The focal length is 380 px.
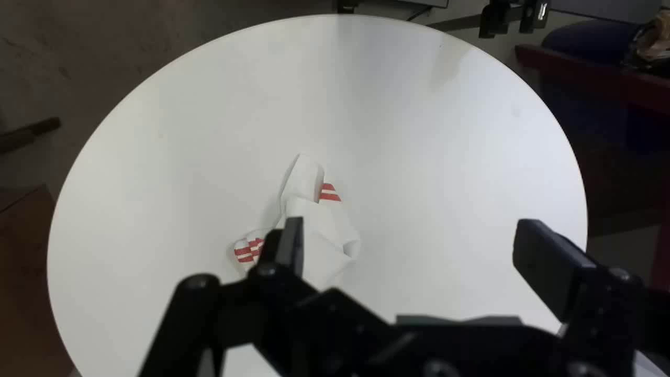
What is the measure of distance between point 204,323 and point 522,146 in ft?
2.057

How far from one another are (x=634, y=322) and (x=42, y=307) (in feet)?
5.145

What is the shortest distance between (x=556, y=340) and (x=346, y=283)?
23.23 inches

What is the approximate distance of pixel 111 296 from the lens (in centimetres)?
63.1

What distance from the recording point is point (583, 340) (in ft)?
0.274

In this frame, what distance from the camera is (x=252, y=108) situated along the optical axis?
55.4 centimetres

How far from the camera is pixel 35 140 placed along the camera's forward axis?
141.8 centimetres

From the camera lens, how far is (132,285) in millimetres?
628

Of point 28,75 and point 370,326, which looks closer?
point 370,326

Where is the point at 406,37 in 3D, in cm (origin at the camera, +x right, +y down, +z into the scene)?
(10.0, -21.5, 54.3)

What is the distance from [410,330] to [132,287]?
653 millimetres

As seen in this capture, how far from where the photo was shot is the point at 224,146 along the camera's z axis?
1.862 feet

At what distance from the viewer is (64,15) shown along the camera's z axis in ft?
4.201

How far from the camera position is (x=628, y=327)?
88 millimetres

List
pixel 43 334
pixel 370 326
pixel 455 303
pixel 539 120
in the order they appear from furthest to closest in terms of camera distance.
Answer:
pixel 43 334 > pixel 455 303 > pixel 539 120 > pixel 370 326

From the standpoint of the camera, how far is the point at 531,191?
2.109 ft

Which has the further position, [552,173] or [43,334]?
[43,334]

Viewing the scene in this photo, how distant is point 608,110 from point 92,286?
1.379 metres

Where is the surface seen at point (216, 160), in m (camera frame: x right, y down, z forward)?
(-0.178, -0.044, 0.573)

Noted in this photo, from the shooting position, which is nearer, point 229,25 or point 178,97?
point 178,97

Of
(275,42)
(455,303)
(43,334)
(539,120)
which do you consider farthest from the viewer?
(43,334)

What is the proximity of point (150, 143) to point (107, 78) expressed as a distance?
103.3 cm

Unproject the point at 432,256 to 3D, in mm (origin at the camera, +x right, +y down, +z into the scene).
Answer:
(168, 116, 666)
